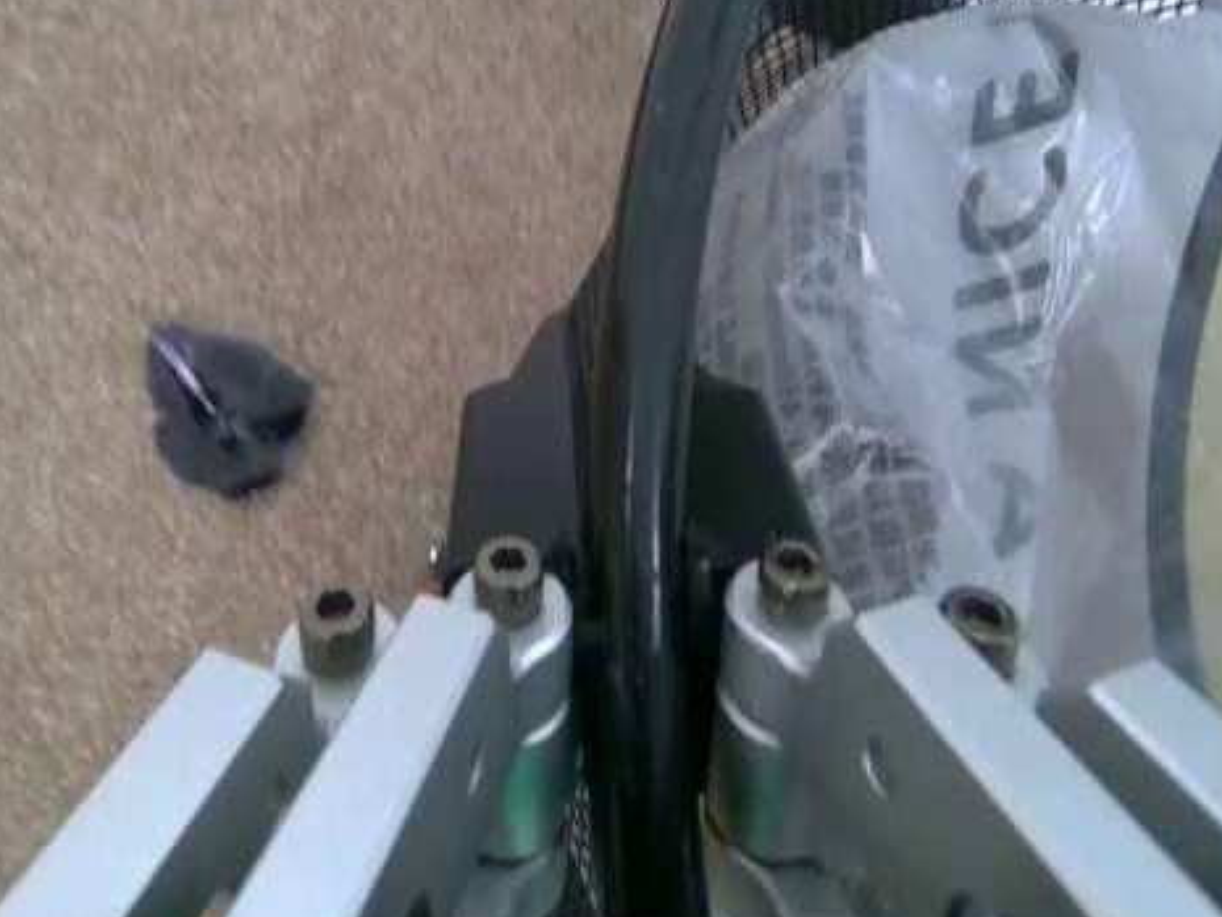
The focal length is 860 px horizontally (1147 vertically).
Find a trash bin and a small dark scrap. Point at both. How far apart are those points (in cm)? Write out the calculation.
Trash bin: pixel (663, 258), depth ≈ 10.2 cm
Small dark scrap: pixel (224, 411), depth ≈ 32.9 cm
Offset across the image ≈ 13.5 cm
Depth offset = 32.9 - 10.2 = 22.7 cm
Straight-line distance = sqrt(offset across the image^2 + depth offset^2) = sqrt(13.5^2 + 22.7^2) = 26.4 cm
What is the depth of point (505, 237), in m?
0.388
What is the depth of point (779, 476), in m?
0.107
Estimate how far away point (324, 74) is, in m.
0.373
